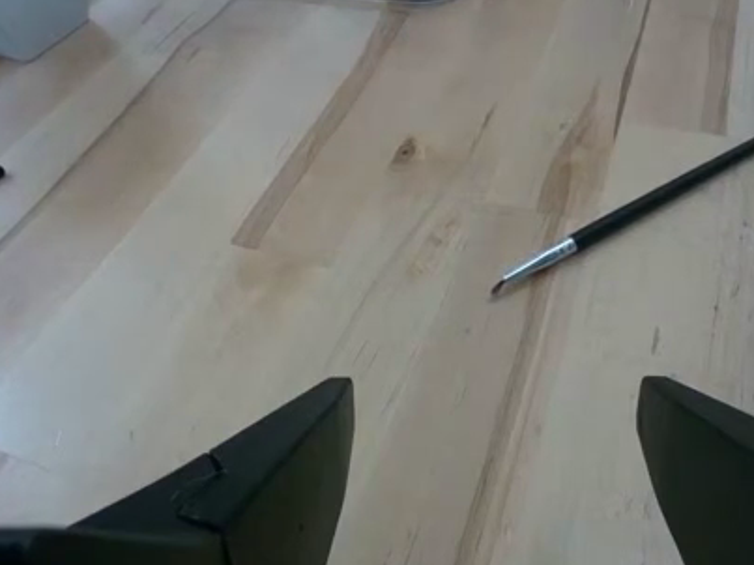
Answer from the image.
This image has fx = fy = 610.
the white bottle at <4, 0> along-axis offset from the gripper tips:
22.5 cm
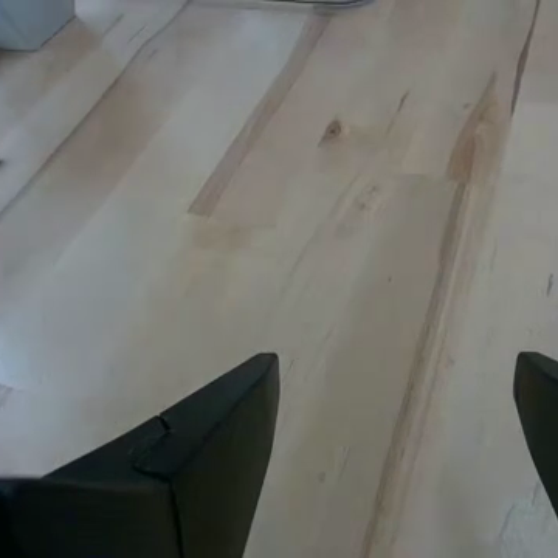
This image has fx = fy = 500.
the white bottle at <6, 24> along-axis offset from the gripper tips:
24.0 cm
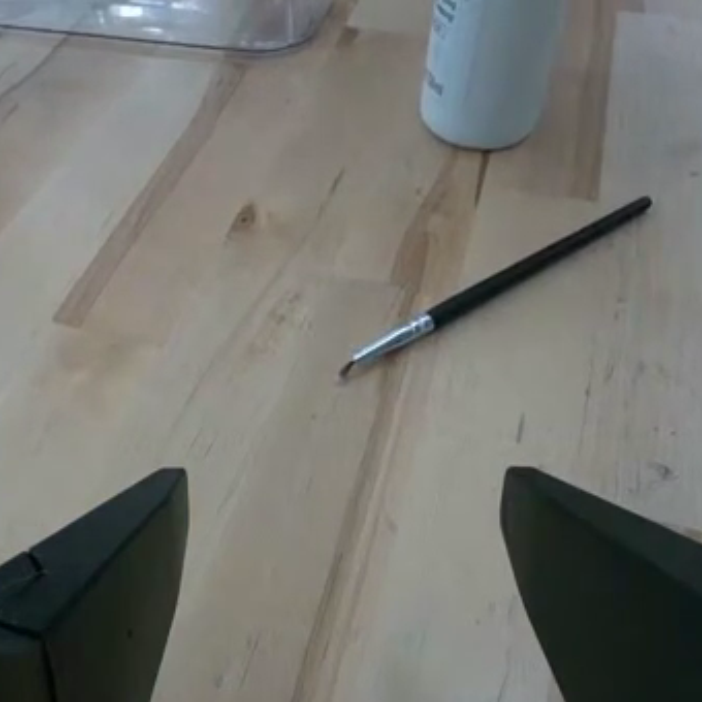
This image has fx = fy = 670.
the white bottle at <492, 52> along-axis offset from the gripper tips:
16.7 cm
